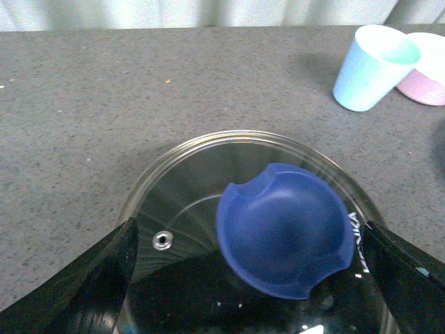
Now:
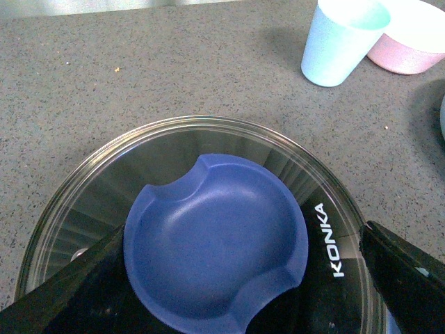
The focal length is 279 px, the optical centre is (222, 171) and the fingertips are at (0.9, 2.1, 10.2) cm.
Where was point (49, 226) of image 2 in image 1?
[132, 210]
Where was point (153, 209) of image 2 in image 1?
[237, 202]
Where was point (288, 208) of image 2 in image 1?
[337, 211]
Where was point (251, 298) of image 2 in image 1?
[311, 273]
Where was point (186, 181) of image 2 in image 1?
[258, 182]
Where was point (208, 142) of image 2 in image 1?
[257, 153]
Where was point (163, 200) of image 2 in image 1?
[243, 195]
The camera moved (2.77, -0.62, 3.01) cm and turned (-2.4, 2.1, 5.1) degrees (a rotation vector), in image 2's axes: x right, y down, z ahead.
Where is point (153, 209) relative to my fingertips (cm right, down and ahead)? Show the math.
In image 1: (237, 202)
Lens distortion: small
Corrected for the turn = (237, 202) rotated by (2.4, -2.1, -5.1) degrees = (229, 189)
Shift in x = 229 − 153 = 76 px
Pixels from centre = 229 − 222 = 7 px
Depth = (focal length × move right − pixels from centre × move ahead) / shift = (279 × 2.77 − 7 × 3.01) / 76 = (772.83 − 21.07) / 76 = 751.76 / 76 = 9.9 cm
Right of the camera = (x − centre x) × depth / focal length = (153 − 222) × 9.9 / 279 = -2.4 cm
Down from the camera = (y − centre y) × depth / focal length = (209 − 171) × 9.9 / 279 = 1.3 cm
From the fingertips = (right, down, depth) − fingertips = (-2.4, 1.3, 9.9) − (0.9, 2.1, 10.2) = (-3.3, -0.8, -0.3) cm
Would closing now pinch that exact spot? maybe
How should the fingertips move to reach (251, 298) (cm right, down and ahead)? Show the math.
In image 1: (311, 273)
Lens distortion: small
Corrected for the turn = (311, 273) rotated by (2.4, -2.1, -5.1) degrees = (307, 251)
Shift in x = 307 − 251 = 56 px
Pixels from centre = 307 − 222 = 85 px
Depth = (focal length × move right − pixels from centre × move ahead) / shift = (279 × 2.77 − 85 × 3.01) / 56 = (772.83 − 255.85) / 56 = 516.98 / 56 = 9.2 cm
Right of the camera = (x − centre x) × depth / focal length = (251 − 222) × 9.2 / 279 = 1.0 cm
Down from the camera = (y − centre y) × depth / focal length = (298 − 171) × 9.2 / 279 = 4.2 cm
From the fingertips = (right, down, depth) − fingertips = (1.0, 4.2, 9.2) − (0.9, 2.1, 10.2) = (0.1, 2.1, -1.0) cm
Would closing now pinch that exact spot? maybe
